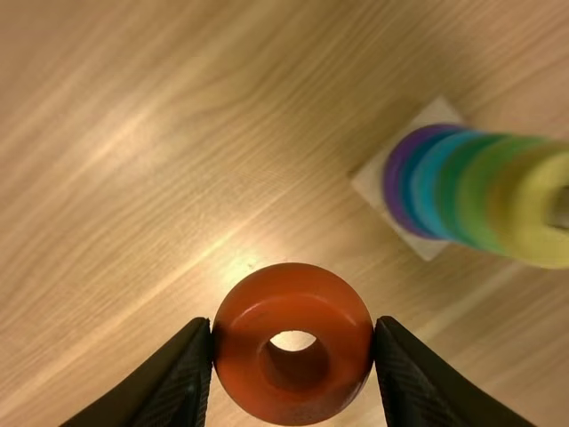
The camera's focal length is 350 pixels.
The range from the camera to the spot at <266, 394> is 0.088m.
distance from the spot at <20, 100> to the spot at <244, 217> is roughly 0.184m
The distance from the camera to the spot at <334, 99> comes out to 0.253m.
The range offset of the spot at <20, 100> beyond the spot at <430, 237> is 0.033m.
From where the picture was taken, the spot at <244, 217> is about 0.267m away.
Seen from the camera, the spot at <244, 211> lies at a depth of 0.266m.
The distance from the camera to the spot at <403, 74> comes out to 0.250m.
